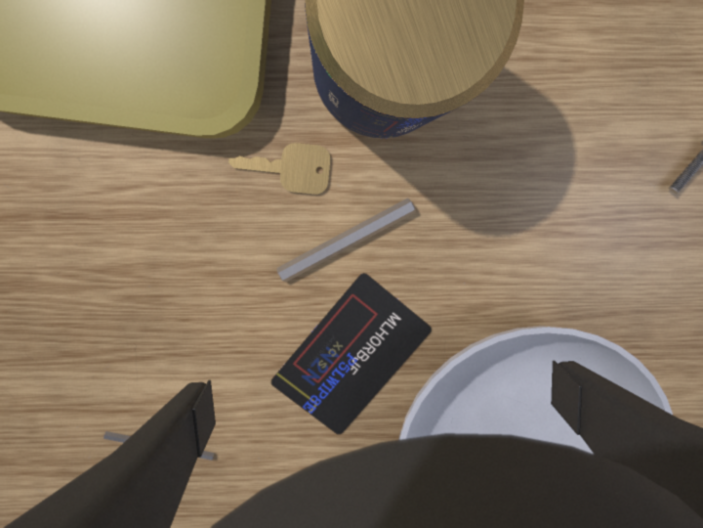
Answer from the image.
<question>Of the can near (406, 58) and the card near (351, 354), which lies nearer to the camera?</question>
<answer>the can</answer>
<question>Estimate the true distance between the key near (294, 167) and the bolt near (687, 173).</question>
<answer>8.5 inches</answer>
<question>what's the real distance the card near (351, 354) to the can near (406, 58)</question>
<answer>7.0 inches</answer>
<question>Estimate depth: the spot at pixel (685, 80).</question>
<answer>11.4 inches</answer>
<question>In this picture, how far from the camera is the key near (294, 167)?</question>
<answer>11.2 inches</answer>
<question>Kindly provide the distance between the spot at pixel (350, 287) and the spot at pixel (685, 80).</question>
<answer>8.6 inches</answer>
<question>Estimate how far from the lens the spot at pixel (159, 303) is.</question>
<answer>11.6 inches</answer>
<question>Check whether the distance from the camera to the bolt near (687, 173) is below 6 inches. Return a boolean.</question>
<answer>false</answer>
